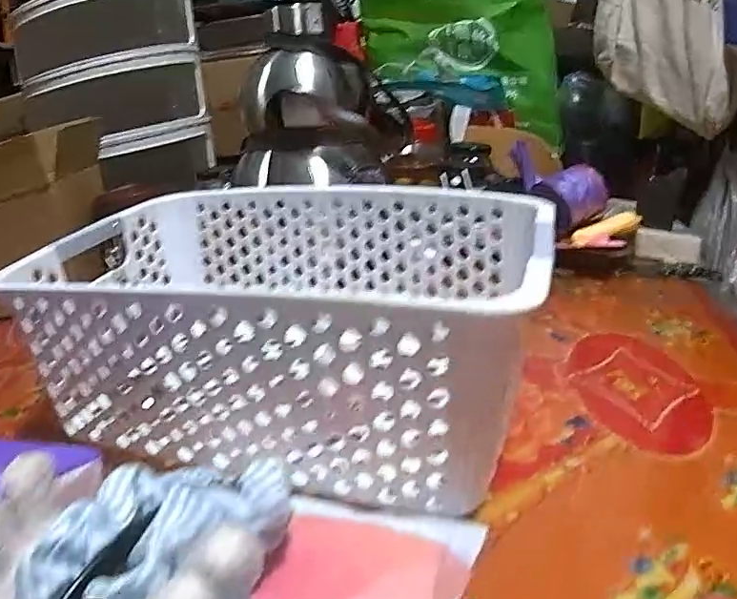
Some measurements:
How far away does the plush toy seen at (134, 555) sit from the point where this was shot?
It's roughly 14.6 cm from the lens.

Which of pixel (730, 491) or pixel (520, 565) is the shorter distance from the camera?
Pixel (520, 565) is closer.

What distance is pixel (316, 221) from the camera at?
Around 43.5 cm.

